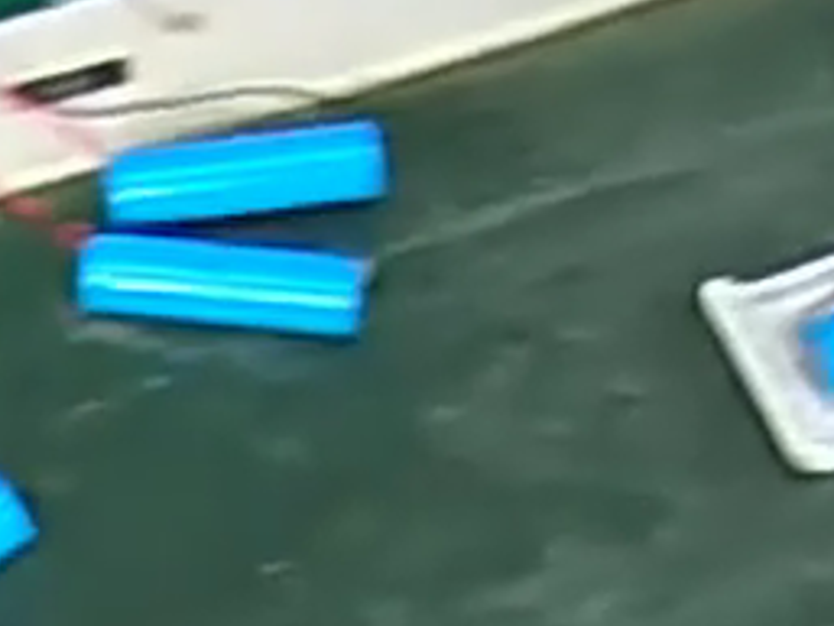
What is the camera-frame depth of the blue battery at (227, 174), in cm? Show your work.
Edge pixels: (100, 192), (388, 159)
Real size across the view ≈ 5.4 cm
Size in the image = sqrt((388 - 100)^2 + (192 - 159)^2) = 290 px
Focal length ≈ 2350 px
Depth = focal length * real size / size in the image = 2350 * 5.4 / 290 = 43.8 cm
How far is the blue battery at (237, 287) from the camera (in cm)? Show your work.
Edge pixels: (72, 269), (366, 300)
Real size across the view ≈ 5.4 cm
Size in the image = sqrt((366 - 72)^2 + (300 - 269)^2) = 296 px
Depth = focal length * real size / size in the image = 2350 * 5.4 / 296 = 42.9 cm
